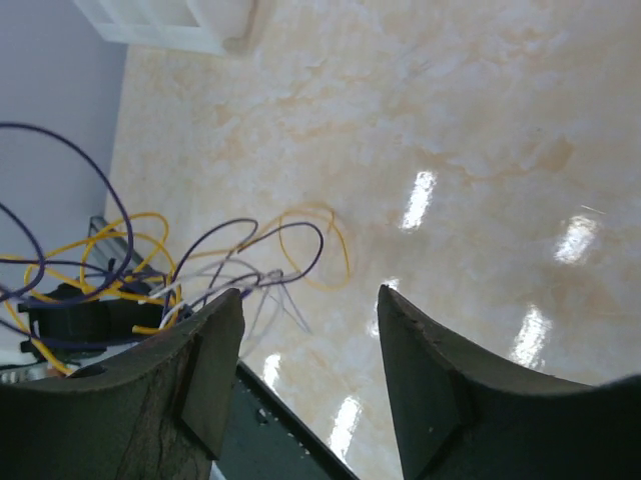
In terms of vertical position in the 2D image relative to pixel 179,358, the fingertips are further up.
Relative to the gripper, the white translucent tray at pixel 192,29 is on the left.
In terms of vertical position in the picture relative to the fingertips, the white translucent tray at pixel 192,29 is further up.
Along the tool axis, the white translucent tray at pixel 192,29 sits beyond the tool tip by 13.8 in.
